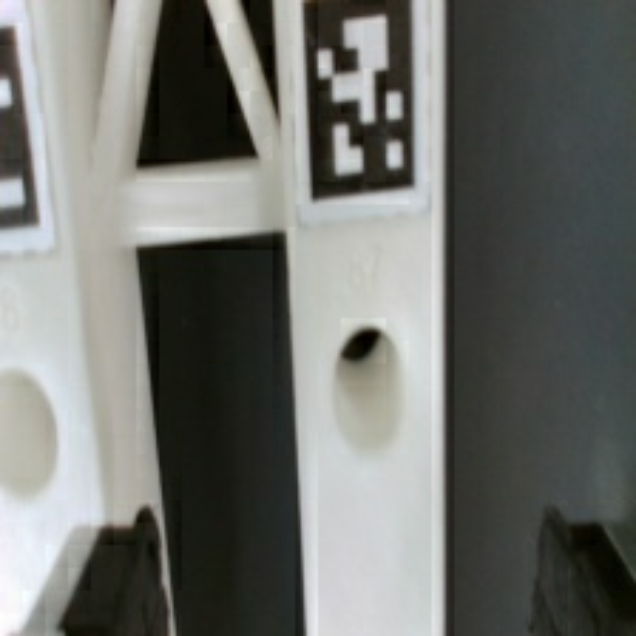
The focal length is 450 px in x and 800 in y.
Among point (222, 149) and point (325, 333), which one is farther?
point (222, 149)

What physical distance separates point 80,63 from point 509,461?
0.121 meters

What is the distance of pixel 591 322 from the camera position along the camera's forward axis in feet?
0.404

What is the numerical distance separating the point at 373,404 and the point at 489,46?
2.28 inches

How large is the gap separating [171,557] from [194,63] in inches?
3.07

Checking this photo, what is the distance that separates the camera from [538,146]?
115 mm

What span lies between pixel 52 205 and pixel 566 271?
0.122m

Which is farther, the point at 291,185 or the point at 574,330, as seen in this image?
the point at 574,330

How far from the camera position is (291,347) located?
0.398ft

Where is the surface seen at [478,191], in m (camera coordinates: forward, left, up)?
(0.117, -0.041, 0.018)

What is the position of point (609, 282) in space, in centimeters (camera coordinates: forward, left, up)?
(12.2, -7.7, 0.5)

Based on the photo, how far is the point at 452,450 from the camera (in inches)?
5.03

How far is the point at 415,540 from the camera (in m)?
0.099

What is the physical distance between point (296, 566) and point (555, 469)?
0.076m

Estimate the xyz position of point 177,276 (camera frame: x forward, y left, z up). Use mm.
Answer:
(117, 38, 5)

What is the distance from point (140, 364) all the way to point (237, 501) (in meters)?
0.035

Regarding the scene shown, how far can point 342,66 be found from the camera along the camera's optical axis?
0.083 m

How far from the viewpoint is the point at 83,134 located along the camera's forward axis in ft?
0.296

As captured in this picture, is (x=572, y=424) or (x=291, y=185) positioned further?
(x=572, y=424)

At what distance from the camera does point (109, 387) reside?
3.86 inches

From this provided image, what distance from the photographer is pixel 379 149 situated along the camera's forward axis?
0.086 meters
